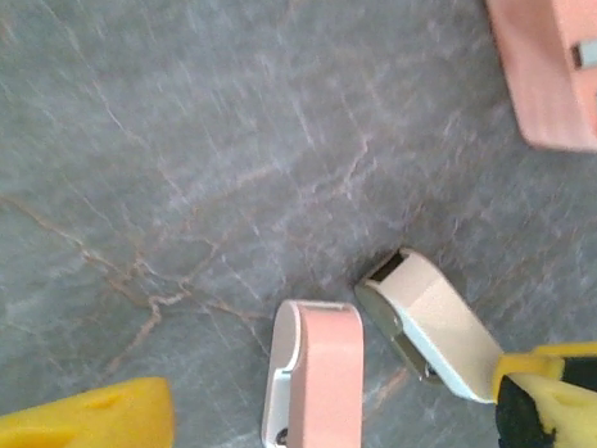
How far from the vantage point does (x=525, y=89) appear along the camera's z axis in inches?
8.90

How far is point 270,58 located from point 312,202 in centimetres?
6.0

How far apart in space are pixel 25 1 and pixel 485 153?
19.6cm

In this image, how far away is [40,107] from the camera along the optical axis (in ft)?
0.569

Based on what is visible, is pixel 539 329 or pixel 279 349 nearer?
pixel 279 349

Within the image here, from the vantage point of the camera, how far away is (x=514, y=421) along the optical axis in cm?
8.4

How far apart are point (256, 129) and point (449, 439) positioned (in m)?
0.166

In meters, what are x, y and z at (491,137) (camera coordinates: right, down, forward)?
(0.092, -0.041, 0.236)

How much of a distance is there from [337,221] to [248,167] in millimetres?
43

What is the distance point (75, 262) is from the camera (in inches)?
7.03

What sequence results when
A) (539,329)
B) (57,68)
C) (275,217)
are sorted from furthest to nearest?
(539,329)
(275,217)
(57,68)

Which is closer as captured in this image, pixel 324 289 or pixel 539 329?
pixel 324 289

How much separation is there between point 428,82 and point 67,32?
14.6cm

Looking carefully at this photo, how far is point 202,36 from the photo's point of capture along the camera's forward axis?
0.190 metres

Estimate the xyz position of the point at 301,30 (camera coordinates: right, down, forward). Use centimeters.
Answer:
(0.1, -7.9, 20.3)

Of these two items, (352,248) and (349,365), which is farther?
(352,248)

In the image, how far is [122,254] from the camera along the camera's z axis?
183 mm

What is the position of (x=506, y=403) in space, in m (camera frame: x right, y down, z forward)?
(0.037, 0.032, 0.087)

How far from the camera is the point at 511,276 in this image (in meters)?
0.242

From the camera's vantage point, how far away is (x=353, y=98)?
0.694ft

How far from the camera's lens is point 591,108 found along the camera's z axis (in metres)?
0.255

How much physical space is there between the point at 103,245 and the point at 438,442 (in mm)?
170

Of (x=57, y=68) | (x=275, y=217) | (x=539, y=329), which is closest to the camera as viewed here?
(x=57, y=68)
